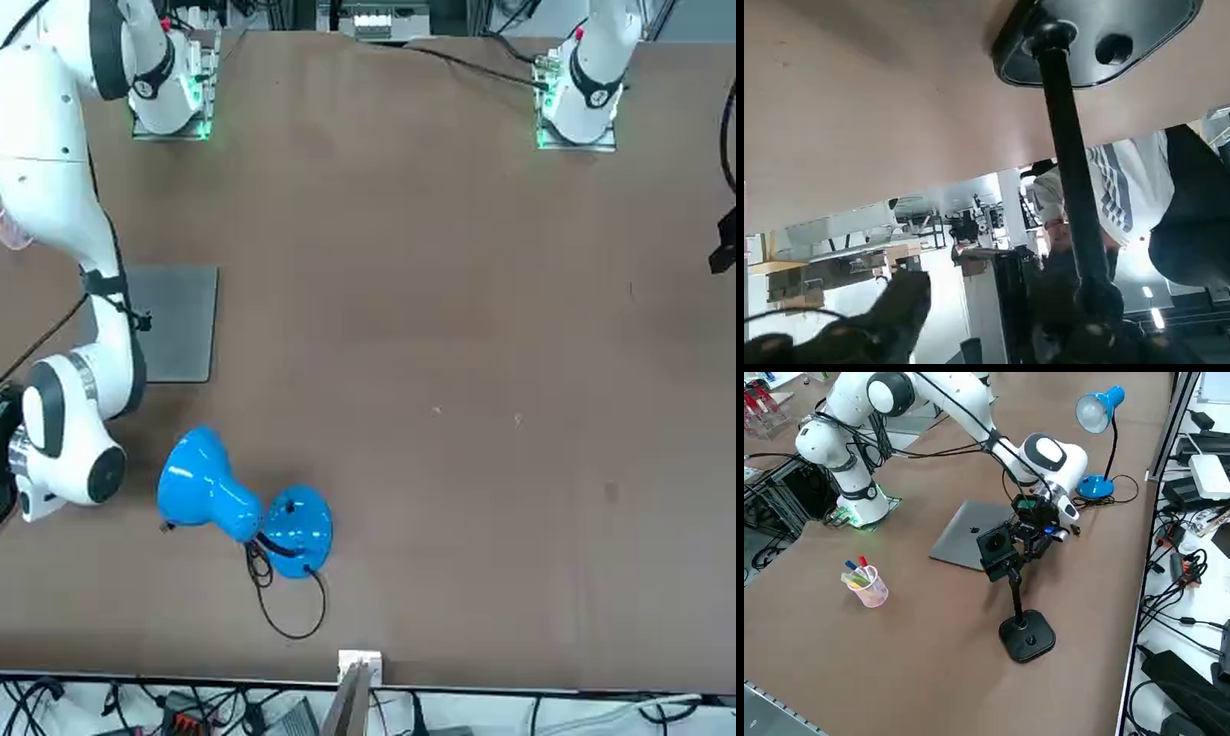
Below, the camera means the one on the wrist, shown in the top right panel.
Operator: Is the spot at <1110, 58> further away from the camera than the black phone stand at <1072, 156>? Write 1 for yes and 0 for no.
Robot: 1
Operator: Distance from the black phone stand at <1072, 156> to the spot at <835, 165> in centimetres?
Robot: roughly 35.0 cm
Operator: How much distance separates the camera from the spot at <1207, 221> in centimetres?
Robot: roughly 81.5 cm
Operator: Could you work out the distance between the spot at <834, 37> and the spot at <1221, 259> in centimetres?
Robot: roughly 92.3 cm
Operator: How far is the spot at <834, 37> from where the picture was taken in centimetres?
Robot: roughly 20.8 cm
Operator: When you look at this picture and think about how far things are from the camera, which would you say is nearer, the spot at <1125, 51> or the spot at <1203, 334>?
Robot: the spot at <1125, 51>
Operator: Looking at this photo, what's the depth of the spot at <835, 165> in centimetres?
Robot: roughly 44.7 cm
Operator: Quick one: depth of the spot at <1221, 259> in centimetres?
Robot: roughly 78.1 cm
